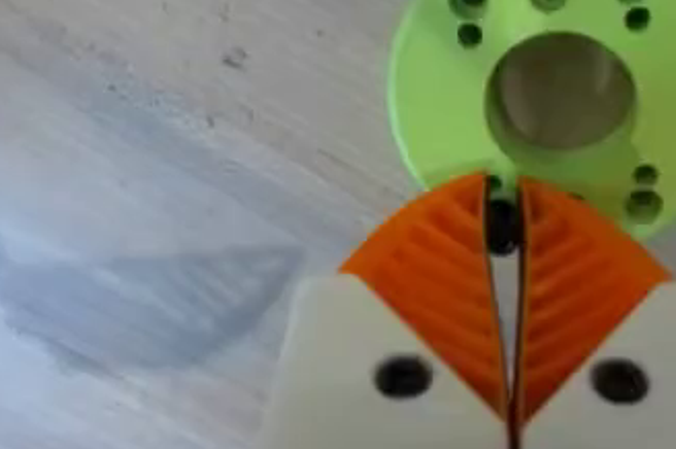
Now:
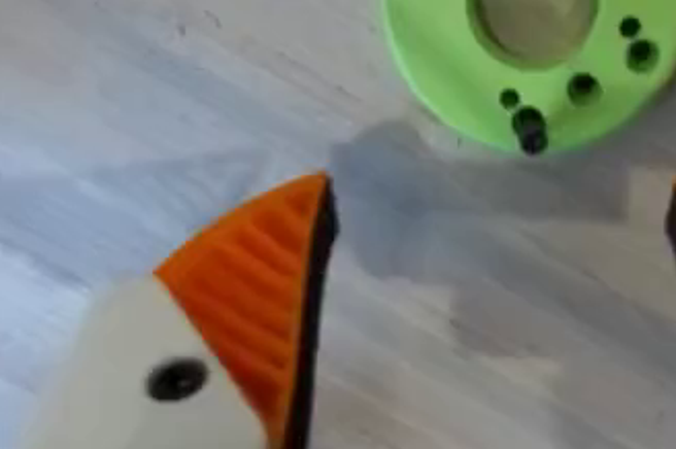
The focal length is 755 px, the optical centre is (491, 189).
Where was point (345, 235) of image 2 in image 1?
hidden
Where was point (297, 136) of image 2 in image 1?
[338, 236]
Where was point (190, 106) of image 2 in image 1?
[220, 200]
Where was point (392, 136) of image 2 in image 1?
hidden
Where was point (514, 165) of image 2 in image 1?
hidden
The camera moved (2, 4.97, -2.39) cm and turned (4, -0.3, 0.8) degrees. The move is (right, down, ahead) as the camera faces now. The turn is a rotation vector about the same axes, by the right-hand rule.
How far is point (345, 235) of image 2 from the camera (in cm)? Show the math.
Same point in image 1: hidden, so can't triangulate
Depth ~ 26.7 cm
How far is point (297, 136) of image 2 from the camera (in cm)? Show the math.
Same point in image 1: (338, 236)
Lens distortion: small
With the camera's turn undone = (338, 236) rotated by (-4, 0.3, -0.8) degrees = (342, 291)
Disparity in y = 291 - 136 = 155 px
Pixels from centre = 291 - 189 = 102 px
Depth = (focal length * move down - pixels from centre * move ahead) / disparity = (755 * 4.97 - 102 * (-2.39)) / 155 = (3752.35 - (-243.78)) / 155 = 3996.13 / 155 = 25.8 cm
